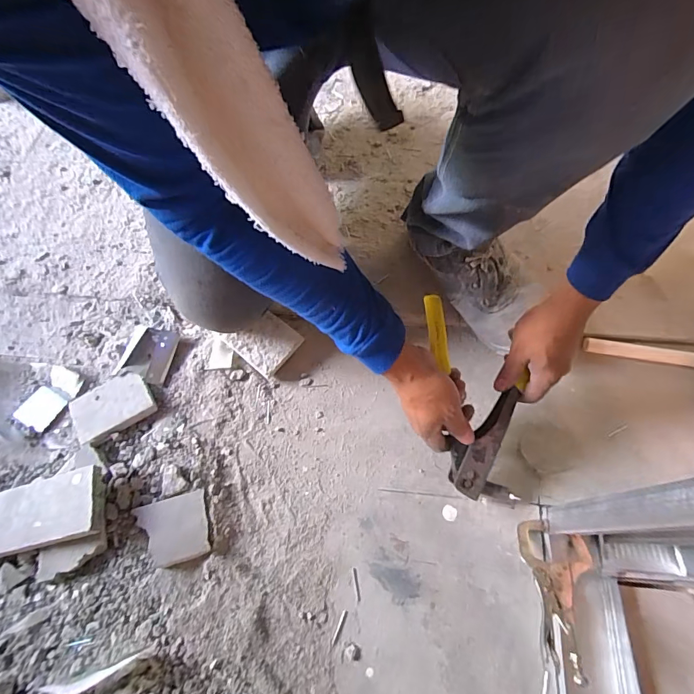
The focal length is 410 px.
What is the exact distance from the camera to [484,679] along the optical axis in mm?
450

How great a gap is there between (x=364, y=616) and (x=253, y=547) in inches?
6.11

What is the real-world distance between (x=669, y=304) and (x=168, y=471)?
0.760 m

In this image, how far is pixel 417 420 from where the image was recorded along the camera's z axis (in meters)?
0.459

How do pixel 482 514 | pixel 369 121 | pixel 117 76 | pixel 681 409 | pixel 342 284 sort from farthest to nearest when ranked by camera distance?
1. pixel 369 121
2. pixel 681 409
3. pixel 482 514
4. pixel 342 284
5. pixel 117 76

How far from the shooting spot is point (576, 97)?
23.0cm

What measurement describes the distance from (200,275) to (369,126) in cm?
54.1

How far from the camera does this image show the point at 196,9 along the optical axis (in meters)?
0.176

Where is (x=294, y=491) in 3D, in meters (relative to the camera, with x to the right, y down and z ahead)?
(-0.070, 0.190, 0.534)

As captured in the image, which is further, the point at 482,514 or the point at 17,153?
the point at 17,153

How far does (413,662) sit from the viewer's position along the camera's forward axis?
1.487ft

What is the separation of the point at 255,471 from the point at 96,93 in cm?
44.5

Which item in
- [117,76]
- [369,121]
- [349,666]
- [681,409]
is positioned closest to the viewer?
[117,76]

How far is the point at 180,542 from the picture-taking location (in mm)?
487

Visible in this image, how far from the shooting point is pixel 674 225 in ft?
1.178

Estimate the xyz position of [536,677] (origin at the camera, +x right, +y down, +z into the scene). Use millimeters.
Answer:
(210, 367, 451)

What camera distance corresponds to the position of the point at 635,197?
35.6 cm

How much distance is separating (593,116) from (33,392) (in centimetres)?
72.9

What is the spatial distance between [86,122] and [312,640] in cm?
53.1

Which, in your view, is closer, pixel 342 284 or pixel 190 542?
pixel 342 284

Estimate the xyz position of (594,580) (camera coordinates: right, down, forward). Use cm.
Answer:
(30.1, 28.3, 49.3)

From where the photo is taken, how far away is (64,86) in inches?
8.71

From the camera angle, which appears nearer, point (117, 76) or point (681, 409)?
point (117, 76)
